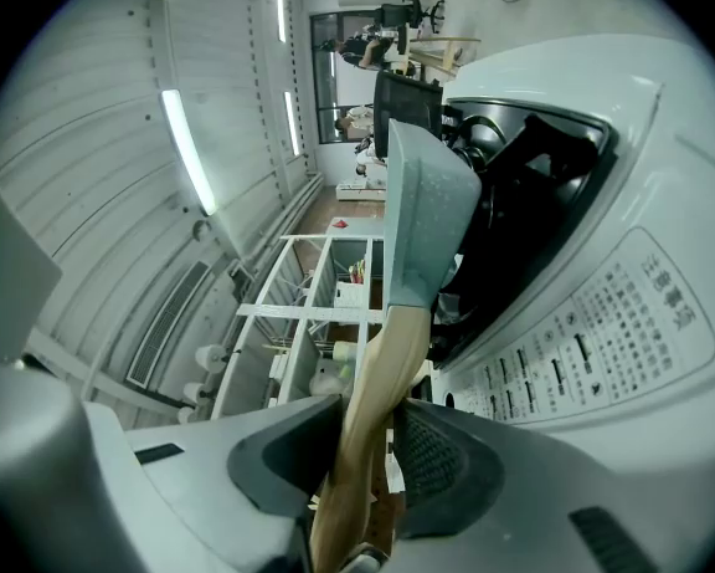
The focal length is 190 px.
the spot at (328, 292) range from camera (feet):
6.3
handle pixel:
(370, 415)
